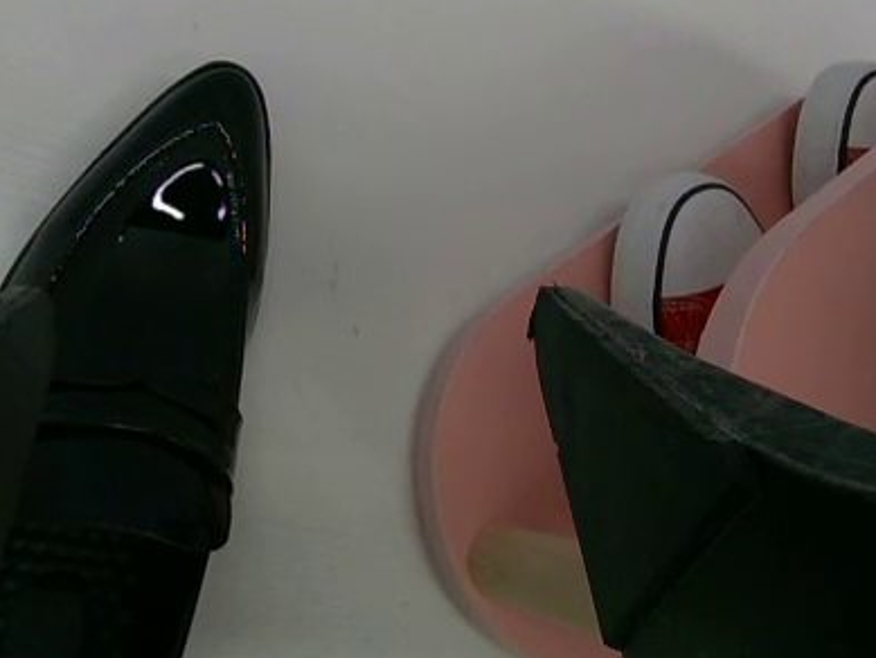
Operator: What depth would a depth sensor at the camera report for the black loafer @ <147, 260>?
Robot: roughly 0.316m
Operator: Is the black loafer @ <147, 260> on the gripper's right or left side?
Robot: left
